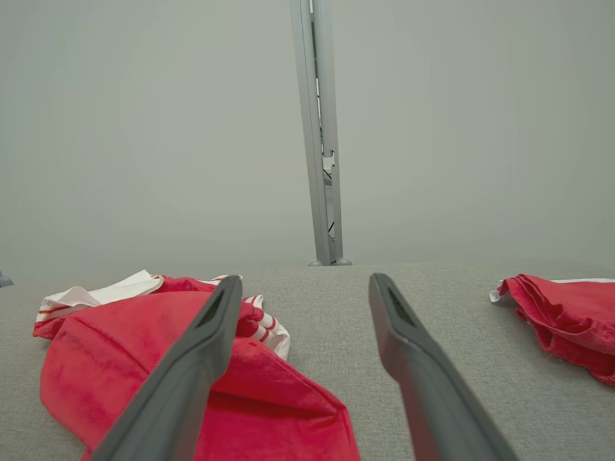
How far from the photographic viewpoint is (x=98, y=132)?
2.380ft

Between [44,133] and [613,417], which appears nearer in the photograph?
[613,417]

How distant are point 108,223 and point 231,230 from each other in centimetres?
32.7

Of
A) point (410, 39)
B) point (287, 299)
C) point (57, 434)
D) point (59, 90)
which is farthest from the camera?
point (59, 90)

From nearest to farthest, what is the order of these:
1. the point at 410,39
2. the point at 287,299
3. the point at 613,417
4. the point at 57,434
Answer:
1. the point at 613,417
2. the point at 57,434
3. the point at 287,299
4. the point at 410,39

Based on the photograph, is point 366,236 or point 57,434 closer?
point 57,434

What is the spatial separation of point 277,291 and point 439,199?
0.47 meters

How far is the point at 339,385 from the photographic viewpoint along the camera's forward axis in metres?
0.24

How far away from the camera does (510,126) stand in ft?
2.09

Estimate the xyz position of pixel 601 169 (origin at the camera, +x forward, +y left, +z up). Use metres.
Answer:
(0.640, -0.593, 0.123)

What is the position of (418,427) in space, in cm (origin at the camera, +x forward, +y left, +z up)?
(6.4, -2.3, -4.2)

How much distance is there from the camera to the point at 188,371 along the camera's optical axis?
2.66 inches

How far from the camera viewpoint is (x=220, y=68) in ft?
2.15

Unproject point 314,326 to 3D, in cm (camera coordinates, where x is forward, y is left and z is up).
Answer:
(31.9, -0.7, -9.9)

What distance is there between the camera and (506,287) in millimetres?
324

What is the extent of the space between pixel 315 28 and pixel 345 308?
0.55 metres

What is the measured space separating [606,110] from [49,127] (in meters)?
1.18

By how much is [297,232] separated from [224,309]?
67.0cm

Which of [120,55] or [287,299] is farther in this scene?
[120,55]

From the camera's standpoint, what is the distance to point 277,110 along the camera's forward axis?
2.206 feet

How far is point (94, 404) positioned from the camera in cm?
22.0

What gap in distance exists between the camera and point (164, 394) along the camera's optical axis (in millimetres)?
61

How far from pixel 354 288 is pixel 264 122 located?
442mm
